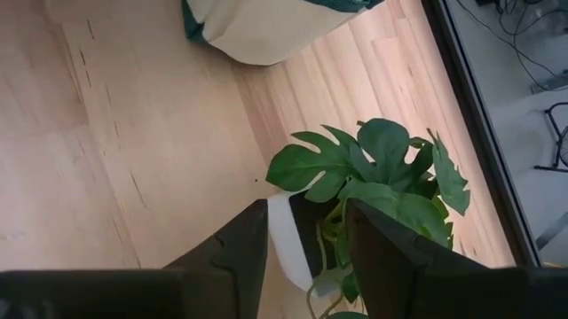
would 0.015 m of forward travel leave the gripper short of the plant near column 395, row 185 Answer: Yes
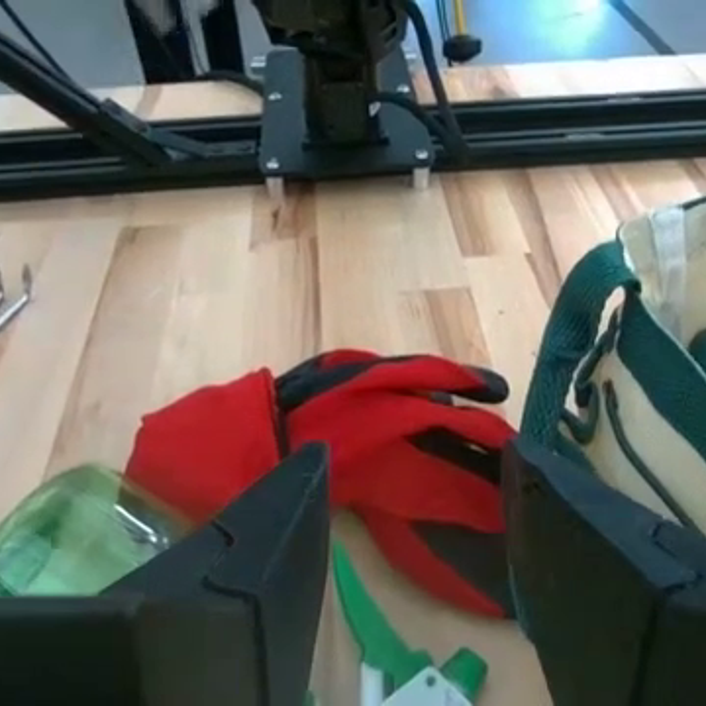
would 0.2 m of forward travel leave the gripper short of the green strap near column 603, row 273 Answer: No
